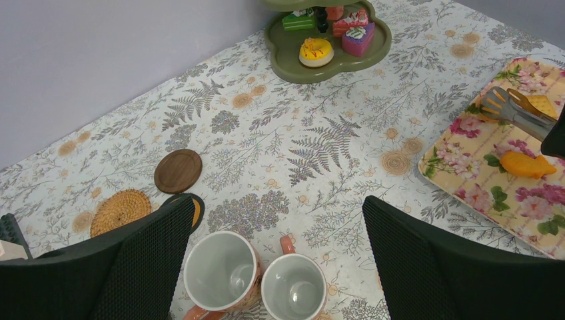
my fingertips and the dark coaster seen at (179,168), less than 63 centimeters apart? Yes
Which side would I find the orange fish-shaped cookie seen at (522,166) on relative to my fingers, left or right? Right
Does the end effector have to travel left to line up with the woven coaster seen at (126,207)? Yes
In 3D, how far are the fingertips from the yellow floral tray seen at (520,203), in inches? Approximately 15.1 inches
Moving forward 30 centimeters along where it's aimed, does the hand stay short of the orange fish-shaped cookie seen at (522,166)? No
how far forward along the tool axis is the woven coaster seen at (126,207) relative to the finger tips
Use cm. Approximately 17.3 centimeters
